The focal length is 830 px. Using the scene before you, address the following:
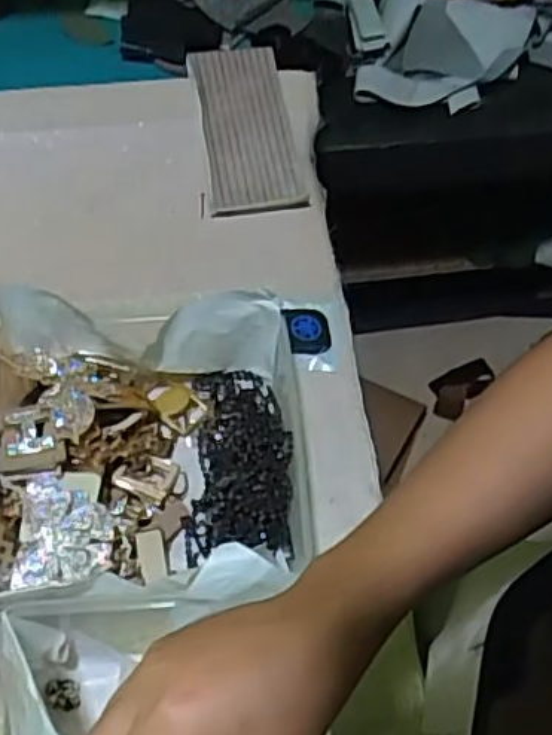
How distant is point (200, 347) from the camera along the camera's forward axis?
1.870 feet

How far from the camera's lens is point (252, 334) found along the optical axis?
1.874ft

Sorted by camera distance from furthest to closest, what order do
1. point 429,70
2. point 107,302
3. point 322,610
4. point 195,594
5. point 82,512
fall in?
point 429,70 → point 107,302 → point 82,512 → point 195,594 → point 322,610

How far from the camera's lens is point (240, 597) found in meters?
0.428

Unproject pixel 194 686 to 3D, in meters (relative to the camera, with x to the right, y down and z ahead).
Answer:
(-0.029, 0.115, 0.296)

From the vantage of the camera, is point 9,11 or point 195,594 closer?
point 195,594

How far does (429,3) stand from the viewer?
0.916 metres

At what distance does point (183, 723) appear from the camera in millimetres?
288

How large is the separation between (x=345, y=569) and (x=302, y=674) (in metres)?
0.049

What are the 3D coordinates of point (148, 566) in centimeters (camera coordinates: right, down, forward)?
(-7.8, 12.2, 50.7)

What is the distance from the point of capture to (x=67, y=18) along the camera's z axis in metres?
0.997

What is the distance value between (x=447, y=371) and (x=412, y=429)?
0.545 ft

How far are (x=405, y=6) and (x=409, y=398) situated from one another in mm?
652

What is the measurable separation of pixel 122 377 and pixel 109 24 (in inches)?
23.42

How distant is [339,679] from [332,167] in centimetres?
66.4

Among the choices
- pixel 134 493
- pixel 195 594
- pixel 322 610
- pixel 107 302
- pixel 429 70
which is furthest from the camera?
pixel 429 70

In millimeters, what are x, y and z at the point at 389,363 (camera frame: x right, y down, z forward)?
(195, -6, 1438)

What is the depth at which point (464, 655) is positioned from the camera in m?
0.444

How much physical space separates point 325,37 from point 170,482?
2.044 feet

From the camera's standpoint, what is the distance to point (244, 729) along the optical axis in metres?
0.292

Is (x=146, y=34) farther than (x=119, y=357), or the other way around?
(x=146, y=34)

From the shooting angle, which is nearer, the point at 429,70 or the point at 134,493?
the point at 134,493

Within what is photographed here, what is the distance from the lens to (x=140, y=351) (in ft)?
1.852
